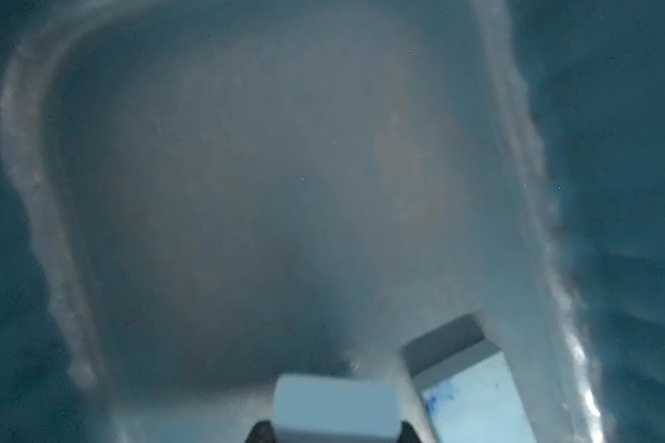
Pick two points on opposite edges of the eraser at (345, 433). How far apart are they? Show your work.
Physical size ≈ 2.5 cm
Edges: (272, 426), (398, 438)
Size in the image = √((398 − 272)² + (438 − 426)²) = 127 px
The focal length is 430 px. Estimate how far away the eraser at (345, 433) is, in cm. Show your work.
Depth = focal length × physical size / size in the image = 430 × 2.5 / 127 = 8.5 cm
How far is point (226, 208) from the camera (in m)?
0.113
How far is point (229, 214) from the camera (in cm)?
11.3
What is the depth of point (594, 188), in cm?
10.6
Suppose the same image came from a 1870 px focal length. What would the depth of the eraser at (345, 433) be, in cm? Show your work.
Depth = focal length × physical size / size in the image = 1870 × 2.5 / 127 = 36.8 cm
